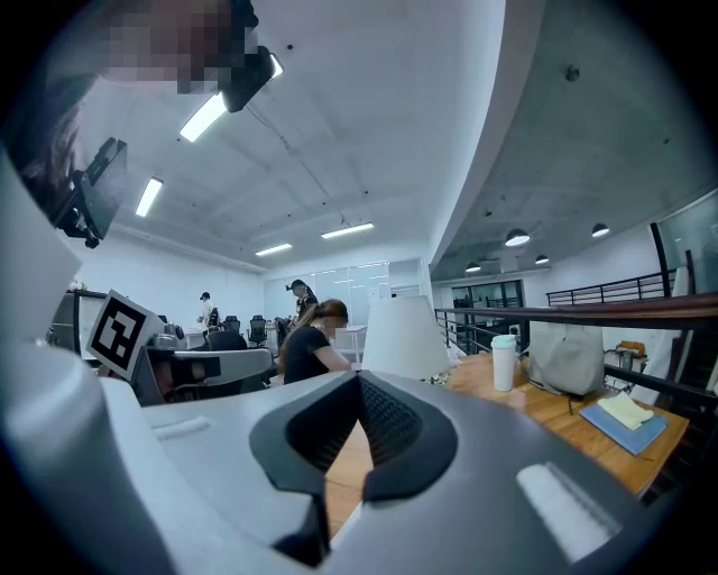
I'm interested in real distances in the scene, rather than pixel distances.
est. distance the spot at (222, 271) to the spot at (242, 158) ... 3.47 metres
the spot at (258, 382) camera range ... 0.94 metres
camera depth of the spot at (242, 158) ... 2.17 metres
